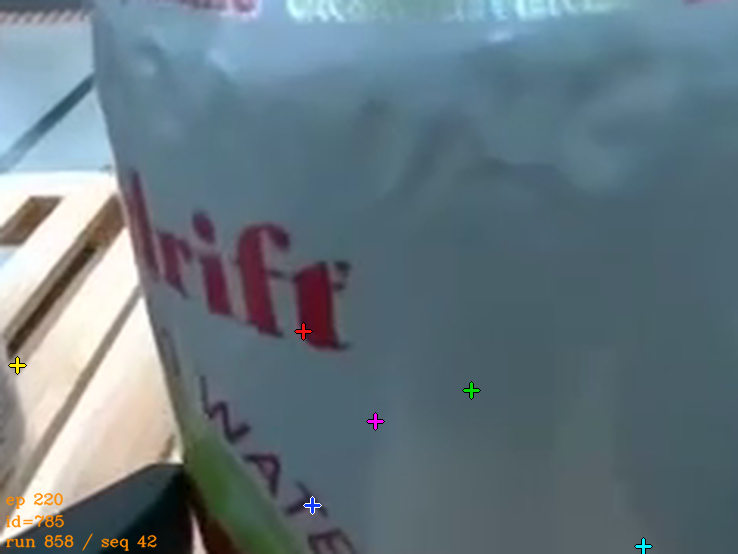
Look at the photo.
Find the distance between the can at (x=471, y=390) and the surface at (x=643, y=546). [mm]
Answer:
20
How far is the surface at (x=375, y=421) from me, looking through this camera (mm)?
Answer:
68
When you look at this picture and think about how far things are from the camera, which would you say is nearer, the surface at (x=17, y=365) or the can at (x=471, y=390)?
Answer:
can at (x=471, y=390)
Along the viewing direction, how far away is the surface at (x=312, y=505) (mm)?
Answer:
74
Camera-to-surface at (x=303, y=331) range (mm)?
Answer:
68
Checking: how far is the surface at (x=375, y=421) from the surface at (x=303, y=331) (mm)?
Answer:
8
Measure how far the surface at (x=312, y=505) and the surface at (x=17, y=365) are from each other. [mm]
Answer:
178
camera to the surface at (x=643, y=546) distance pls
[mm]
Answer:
72
